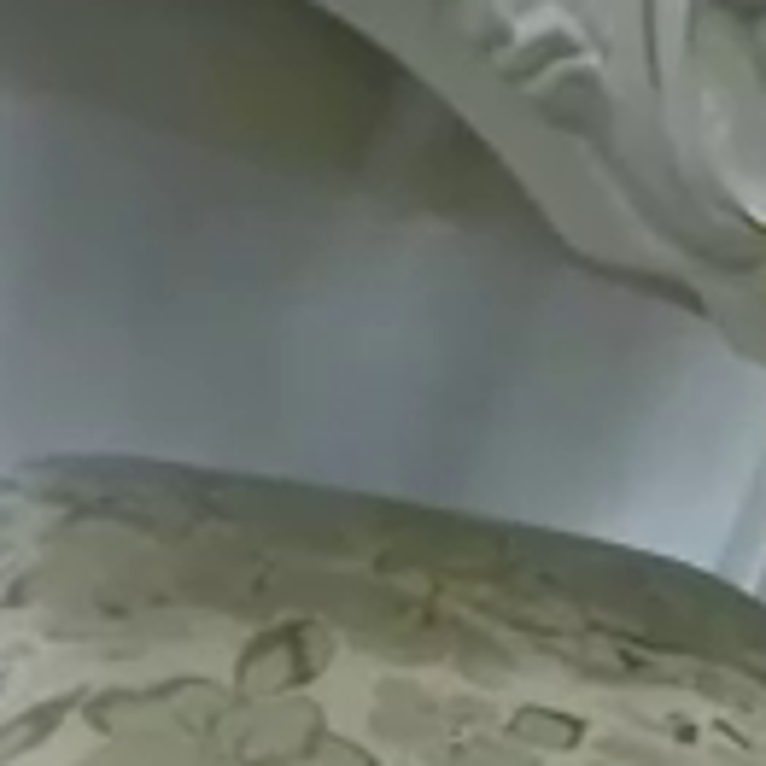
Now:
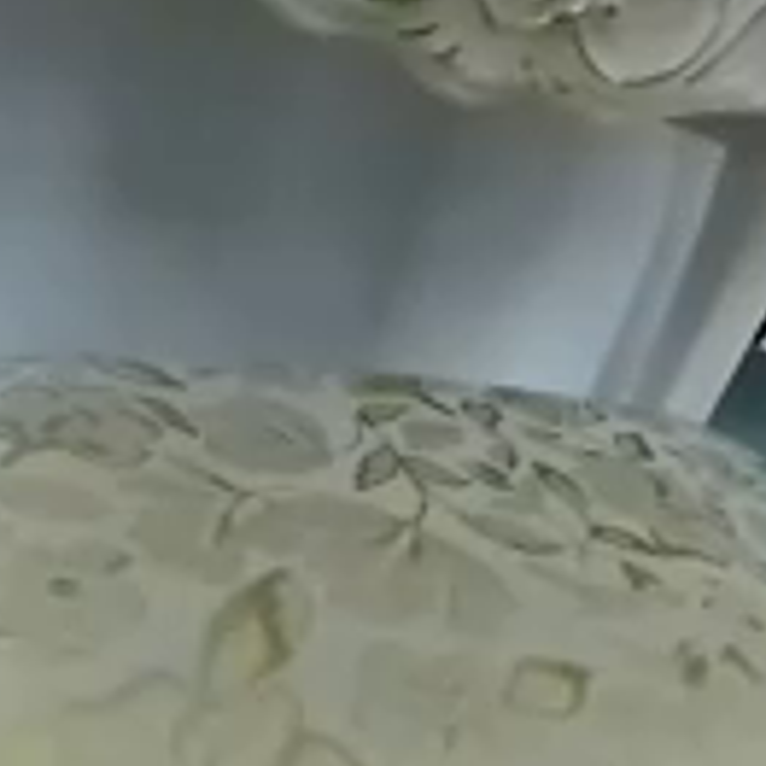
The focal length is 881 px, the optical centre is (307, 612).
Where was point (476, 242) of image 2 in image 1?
[571, 477]
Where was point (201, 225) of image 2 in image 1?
[277, 450]
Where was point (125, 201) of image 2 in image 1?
[194, 420]
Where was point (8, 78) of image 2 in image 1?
[72, 273]
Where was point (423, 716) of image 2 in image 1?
moved
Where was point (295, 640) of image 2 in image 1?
moved
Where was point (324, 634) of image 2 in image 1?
moved
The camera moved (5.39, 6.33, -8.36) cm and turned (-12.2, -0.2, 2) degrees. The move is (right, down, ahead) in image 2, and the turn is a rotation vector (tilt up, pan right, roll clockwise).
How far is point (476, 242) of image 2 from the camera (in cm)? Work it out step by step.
Same point in image 1: (571, 477)
Lens distortion: too large to triangulate
Estimated depth ≈ 68.2 cm
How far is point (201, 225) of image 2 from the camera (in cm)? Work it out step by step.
Same point in image 1: (277, 450)
Lens distortion: too large to triangulate
Estimated depth ≈ 61.9 cm
